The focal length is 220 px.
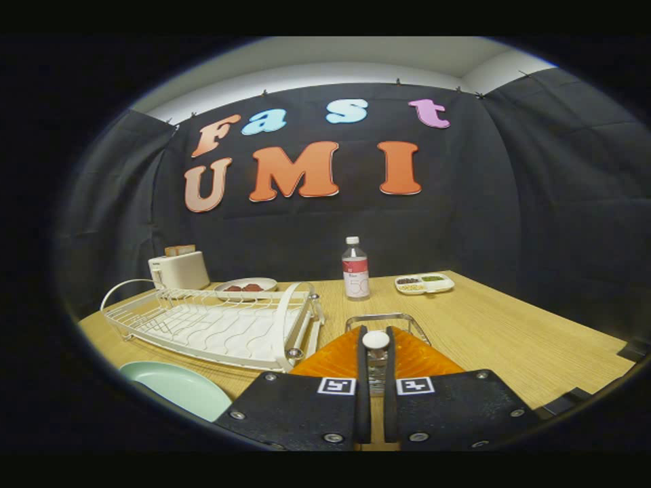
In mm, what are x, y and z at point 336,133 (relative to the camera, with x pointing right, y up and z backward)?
(19, 496, -770)

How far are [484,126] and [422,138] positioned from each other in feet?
1.11

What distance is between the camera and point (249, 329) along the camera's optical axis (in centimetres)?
36.6

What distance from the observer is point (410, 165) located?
729 mm

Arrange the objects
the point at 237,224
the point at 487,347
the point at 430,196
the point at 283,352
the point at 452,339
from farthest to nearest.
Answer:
the point at 237,224
the point at 430,196
the point at 452,339
the point at 487,347
the point at 283,352

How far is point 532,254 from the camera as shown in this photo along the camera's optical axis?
1.886ft

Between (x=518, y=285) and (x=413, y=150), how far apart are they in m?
0.77

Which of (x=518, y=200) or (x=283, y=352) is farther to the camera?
(x=518, y=200)

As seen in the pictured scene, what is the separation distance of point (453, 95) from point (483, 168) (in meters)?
0.49

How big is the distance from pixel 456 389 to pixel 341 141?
875 millimetres

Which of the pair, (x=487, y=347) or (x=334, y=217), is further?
(x=334, y=217)

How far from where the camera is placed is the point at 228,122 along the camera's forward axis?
0.85 meters

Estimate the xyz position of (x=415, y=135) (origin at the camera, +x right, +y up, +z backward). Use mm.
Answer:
(328, 498, -727)

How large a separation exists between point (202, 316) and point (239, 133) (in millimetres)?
860

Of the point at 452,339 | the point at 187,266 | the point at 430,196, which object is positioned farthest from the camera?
the point at 430,196

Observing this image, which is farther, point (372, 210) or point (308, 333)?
point (372, 210)

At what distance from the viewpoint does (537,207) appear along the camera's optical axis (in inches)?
21.30

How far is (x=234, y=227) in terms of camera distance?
32.61 inches

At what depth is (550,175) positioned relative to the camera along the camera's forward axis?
0.45 meters

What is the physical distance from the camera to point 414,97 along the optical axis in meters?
0.73

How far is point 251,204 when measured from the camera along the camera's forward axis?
2.675 ft

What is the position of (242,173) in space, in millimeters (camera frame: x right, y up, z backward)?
(-350, 324, -824)

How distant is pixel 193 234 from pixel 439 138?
1.13 metres
